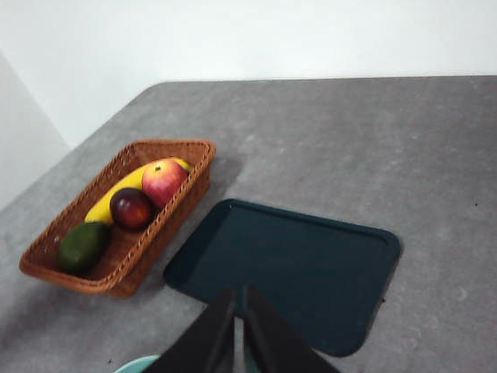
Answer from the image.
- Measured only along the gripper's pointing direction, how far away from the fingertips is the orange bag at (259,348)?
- not found
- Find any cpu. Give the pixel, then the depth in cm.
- not found
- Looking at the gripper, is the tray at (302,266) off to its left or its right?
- right
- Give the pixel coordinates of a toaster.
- not visible
